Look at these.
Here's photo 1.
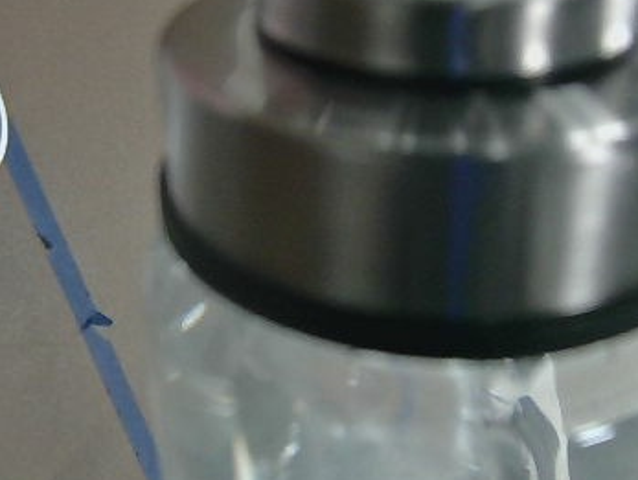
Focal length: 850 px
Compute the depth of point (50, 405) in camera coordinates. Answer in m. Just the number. 0.256
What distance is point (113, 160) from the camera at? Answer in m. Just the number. 0.299
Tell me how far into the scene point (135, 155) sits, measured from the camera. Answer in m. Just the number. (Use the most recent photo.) 0.311
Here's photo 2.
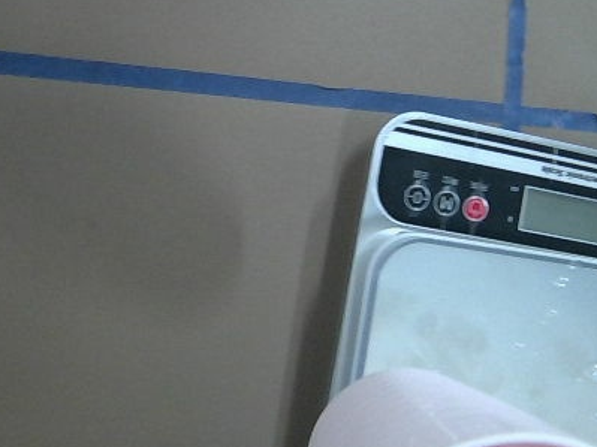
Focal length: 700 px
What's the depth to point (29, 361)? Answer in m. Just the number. 0.297
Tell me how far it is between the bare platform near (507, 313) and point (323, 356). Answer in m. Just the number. 0.085
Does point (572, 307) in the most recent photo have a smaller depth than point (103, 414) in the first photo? No
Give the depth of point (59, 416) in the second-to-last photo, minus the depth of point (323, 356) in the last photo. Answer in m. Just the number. -0.070
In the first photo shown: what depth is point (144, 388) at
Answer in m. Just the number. 0.296
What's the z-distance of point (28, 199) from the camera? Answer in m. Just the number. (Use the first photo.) 0.260
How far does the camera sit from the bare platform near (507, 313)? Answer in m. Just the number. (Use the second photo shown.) 0.313
